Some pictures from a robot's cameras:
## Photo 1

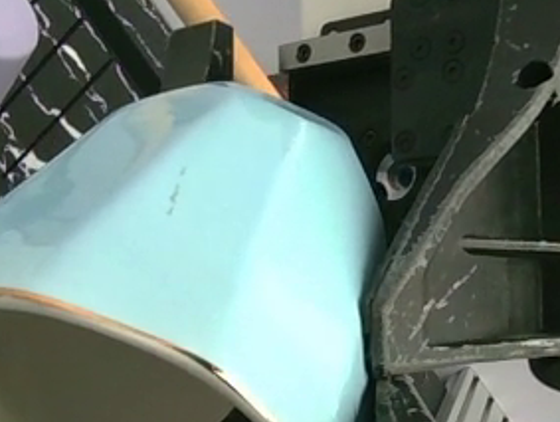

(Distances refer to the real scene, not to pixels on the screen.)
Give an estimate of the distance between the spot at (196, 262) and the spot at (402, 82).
12.5 centimetres.
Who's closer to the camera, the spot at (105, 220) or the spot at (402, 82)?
The spot at (105, 220).
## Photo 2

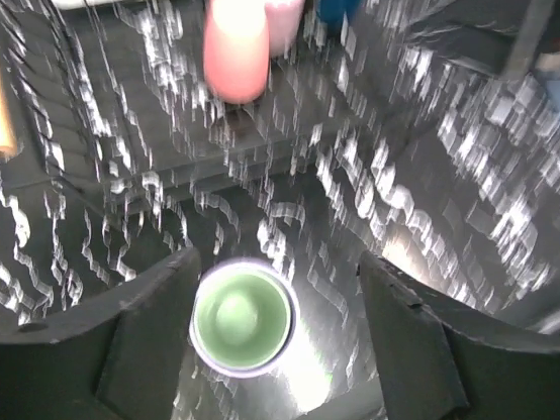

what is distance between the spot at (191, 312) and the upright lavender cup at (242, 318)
25.0 centimetres.
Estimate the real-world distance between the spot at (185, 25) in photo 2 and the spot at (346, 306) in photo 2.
42.0 centimetres.
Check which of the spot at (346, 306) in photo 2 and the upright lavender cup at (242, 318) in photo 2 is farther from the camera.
The spot at (346, 306) in photo 2.
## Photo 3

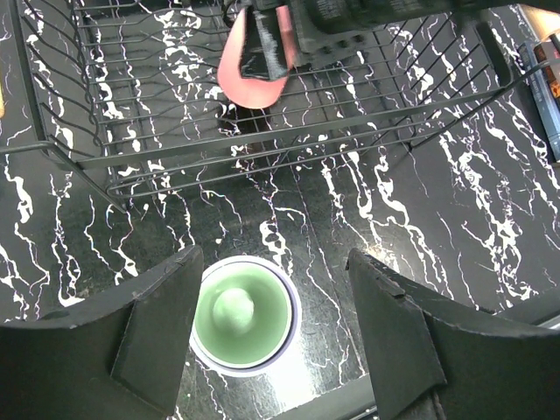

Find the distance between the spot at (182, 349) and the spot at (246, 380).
26.9 centimetres.
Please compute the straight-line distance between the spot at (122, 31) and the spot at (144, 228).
26.3 centimetres.
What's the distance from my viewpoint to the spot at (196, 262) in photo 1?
11.0 centimetres.
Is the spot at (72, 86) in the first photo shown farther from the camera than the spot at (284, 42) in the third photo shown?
Yes.
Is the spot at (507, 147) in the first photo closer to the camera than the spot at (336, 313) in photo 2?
Yes.
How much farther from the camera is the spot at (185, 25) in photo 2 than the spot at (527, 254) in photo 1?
35.3 centimetres.
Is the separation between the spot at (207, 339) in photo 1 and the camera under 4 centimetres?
No.
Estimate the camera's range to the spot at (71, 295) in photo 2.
41.0 centimetres.
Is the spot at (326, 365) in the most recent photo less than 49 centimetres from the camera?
Yes.
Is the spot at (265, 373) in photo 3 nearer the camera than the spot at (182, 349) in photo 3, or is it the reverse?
The spot at (182, 349) in photo 3.
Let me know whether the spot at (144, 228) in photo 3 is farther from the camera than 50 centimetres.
No.
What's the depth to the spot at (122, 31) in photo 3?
43.7 centimetres.
